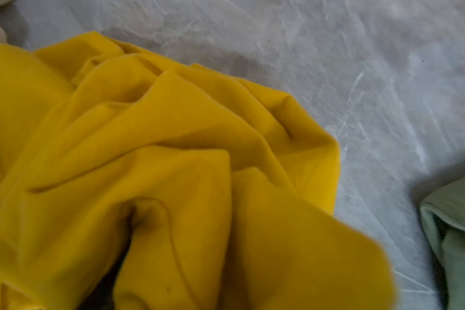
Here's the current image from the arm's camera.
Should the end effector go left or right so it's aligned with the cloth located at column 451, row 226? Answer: Right.
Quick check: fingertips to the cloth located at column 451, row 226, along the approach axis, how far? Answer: 4.1 cm.
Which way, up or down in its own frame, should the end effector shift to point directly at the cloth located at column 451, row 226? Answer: Down.
